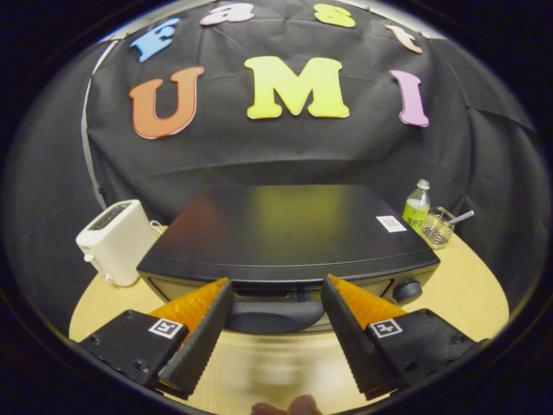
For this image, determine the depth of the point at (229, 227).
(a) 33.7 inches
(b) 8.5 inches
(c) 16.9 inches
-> (b)
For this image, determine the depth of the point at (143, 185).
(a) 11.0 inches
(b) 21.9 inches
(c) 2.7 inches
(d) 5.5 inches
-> (b)
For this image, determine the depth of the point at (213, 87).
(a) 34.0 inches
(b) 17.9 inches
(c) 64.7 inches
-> (b)
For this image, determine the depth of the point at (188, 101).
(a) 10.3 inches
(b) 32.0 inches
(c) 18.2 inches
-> (c)
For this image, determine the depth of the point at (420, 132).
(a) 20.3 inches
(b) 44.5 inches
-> (a)
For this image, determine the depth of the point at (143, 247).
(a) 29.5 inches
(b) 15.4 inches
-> (b)
